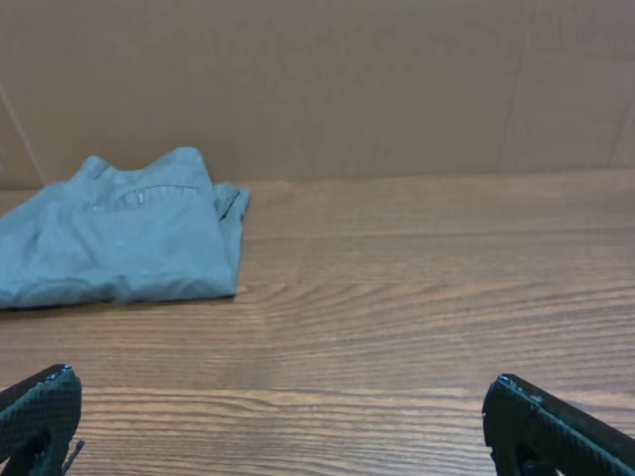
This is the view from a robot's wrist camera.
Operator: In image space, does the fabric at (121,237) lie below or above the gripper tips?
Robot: above
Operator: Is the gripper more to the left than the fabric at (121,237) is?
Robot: no
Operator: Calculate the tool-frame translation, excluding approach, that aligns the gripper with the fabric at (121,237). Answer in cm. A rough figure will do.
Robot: left by 17 centimetres, then down by 12 centimetres
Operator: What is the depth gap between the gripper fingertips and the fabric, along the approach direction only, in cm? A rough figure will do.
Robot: 32 centimetres
